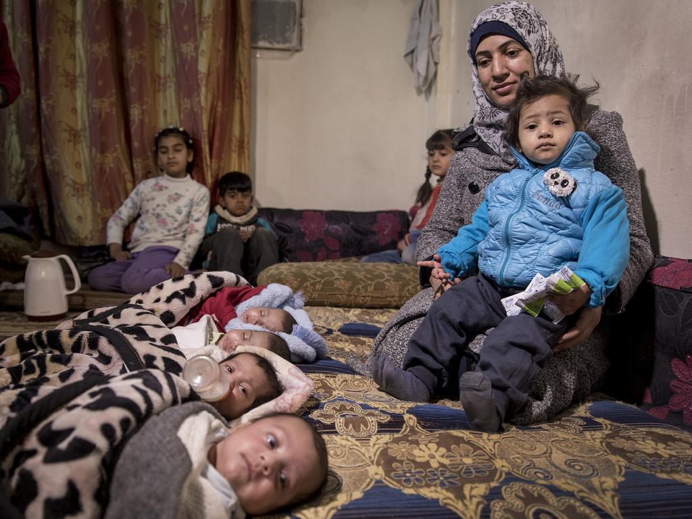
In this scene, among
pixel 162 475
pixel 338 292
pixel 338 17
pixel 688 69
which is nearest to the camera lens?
pixel 162 475

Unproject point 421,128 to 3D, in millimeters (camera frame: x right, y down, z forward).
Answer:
(606, -1056, 4207)

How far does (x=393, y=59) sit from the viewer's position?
13.5ft

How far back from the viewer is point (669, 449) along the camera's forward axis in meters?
1.25

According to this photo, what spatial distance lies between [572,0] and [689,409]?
1.84 m

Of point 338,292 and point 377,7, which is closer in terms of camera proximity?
point 338,292

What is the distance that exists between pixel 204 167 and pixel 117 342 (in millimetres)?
2494

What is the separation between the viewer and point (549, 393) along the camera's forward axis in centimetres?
143

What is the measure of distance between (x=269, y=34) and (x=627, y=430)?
3.57 metres

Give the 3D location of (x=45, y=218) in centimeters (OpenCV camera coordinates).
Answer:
(-208, -28, 362)

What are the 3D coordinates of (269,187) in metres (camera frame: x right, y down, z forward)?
(-0.60, -0.57, 4.16)

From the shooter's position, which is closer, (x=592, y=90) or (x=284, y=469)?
(x=284, y=469)

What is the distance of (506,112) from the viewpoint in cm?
185

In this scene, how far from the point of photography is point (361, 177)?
13.9 ft

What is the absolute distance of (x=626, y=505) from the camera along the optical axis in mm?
1008

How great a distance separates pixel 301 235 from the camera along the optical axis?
145 inches

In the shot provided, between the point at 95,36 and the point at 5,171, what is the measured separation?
1.10m

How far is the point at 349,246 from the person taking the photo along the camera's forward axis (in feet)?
12.2

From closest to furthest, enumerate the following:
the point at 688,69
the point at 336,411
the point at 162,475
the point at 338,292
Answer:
the point at 162,475, the point at 336,411, the point at 688,69, the point at 338,292

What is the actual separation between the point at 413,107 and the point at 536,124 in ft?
9.08

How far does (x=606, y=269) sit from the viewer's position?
1.35 metres

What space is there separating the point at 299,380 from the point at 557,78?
1.21 m

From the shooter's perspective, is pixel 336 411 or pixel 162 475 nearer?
pixel 162 475
